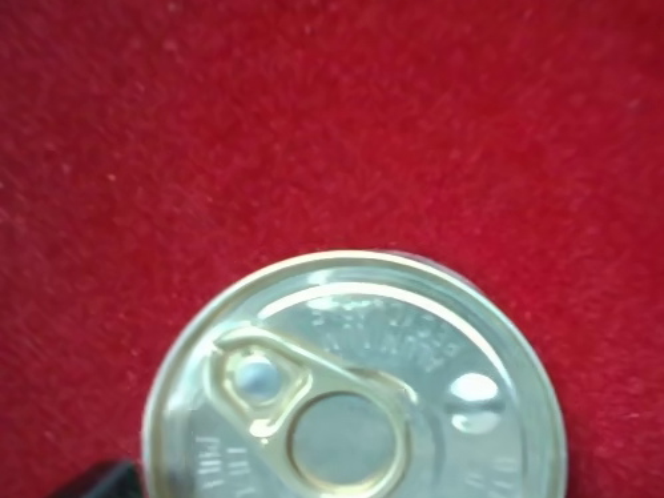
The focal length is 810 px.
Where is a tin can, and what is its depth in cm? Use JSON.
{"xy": [355, 446], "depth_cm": 13.5}
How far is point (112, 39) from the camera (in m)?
0.158
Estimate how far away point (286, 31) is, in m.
0.156
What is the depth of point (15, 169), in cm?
16.1
